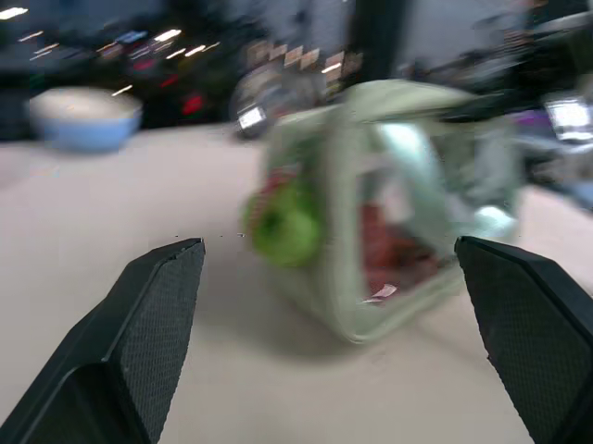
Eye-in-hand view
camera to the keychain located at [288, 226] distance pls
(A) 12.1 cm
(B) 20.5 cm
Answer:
B
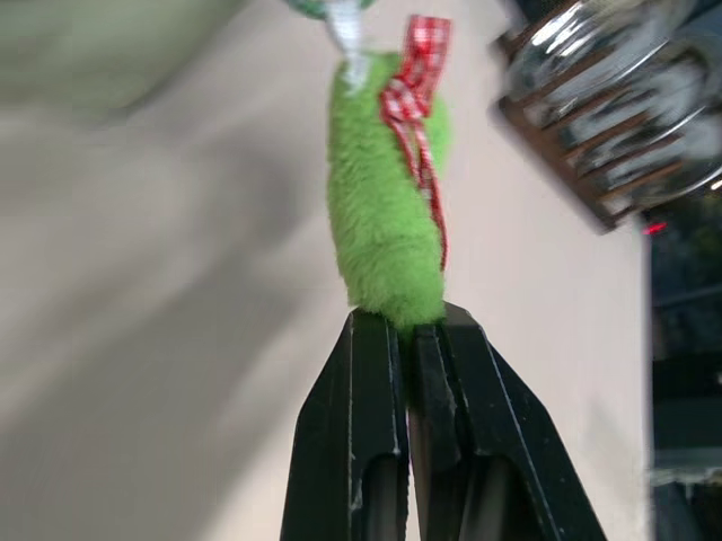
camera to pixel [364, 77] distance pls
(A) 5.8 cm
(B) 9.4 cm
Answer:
B
